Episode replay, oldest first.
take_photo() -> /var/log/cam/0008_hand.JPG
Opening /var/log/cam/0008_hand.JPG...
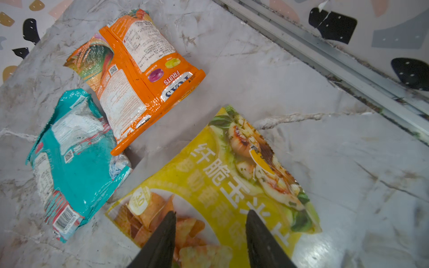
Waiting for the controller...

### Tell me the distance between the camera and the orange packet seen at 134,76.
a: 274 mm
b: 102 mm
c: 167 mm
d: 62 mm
c: 167 mm

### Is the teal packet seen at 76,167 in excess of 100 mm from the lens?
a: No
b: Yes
b: Yes

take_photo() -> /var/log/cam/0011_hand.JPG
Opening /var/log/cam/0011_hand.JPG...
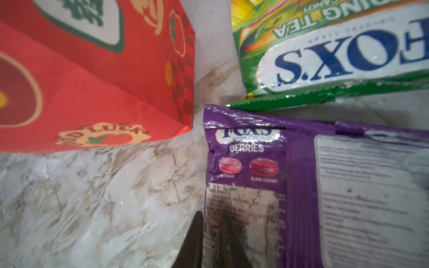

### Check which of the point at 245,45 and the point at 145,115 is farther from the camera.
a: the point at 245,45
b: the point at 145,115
a: the point at 245,45

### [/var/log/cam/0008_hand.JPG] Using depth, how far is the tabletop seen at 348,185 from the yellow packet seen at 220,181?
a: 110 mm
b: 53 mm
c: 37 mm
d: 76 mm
a: 110 mm

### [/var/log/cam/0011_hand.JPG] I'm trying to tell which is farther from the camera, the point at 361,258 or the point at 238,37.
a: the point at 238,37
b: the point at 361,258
a: the point at 238,37

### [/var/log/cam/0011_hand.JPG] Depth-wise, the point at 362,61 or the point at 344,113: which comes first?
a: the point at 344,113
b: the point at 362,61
b: the point at 362,61

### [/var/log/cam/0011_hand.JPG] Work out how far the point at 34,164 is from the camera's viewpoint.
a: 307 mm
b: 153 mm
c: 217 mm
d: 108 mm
c: 217 mm

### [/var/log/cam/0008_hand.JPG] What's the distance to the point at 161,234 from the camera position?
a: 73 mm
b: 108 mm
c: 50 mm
a: 73 mm

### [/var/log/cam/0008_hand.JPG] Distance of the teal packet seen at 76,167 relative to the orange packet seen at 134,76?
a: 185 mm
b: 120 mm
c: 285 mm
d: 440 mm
b: 120 mm

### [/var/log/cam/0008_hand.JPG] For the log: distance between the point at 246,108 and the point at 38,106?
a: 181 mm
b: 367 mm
b: 367 mm

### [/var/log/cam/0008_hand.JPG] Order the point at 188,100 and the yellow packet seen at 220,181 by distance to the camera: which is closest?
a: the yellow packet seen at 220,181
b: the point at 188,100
a: the yellow packet seen at 220,181

